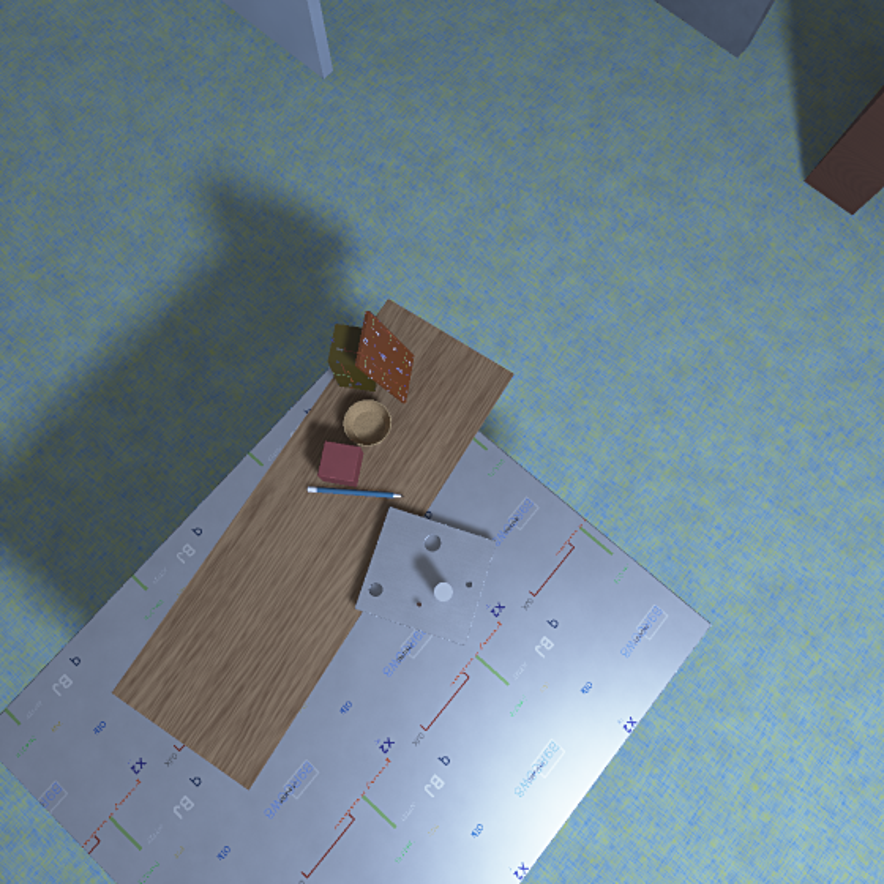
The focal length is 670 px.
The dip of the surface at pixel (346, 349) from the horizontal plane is 0°.
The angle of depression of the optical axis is 77°.
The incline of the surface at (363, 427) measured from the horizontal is 1°.
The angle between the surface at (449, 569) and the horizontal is 0°.
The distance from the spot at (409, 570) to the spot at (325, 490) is 16.3 centimeters.
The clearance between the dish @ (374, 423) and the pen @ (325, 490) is 6.2 centimeters.
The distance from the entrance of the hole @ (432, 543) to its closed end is 1.4 centimeters.
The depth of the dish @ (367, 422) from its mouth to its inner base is 2.2 centimeters.
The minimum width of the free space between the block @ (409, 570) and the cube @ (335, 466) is 5.6 centimeters.
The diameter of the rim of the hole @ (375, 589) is 1.9 centimeters.
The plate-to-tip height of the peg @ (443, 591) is 5.2 centimeters.
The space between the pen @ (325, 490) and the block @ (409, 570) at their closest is 1.4 centimeters.
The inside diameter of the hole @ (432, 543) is 2.3 centimeters.
